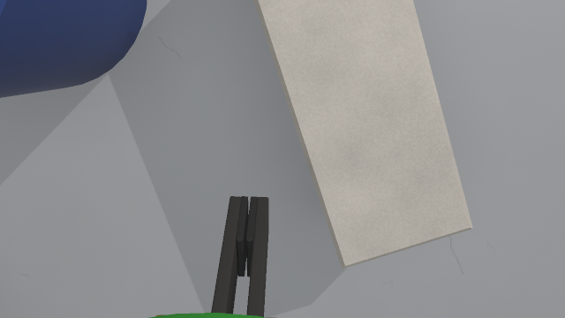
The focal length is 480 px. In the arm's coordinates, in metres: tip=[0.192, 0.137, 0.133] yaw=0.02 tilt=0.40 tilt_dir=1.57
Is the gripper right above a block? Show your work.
Block: pixel (367, 122)
Going straight down, the gripper lands at: (260, 160)
Offset right in the image ≈ 0.039 m
Offset up in the image ≈ 0.027 m
Image right, in the arm's axes = (cos(yaw), sin(yaw)) = (cos(0.02), sin(0.02)) = (1.000, 0.020)
Image up, in the arm's axes = (-sin(yaw), cos(yaw)) = (-0.020, 1.000)
Move = offset right × image right + offset up × image up = 0.039 × (1.000, 0.020) + 0.027 × (-0.020, 1.000) = (0.038, 0.028) m
Goal = tip + move = (0.192, 0.137) + (0.038, 0.028) = (0.230, 0.165) m
Length of the move = √(0.038² + 0.028²) = 0.047 m
Lined up (within 0.02 m)? 0.047 ≥ 0.02, so no
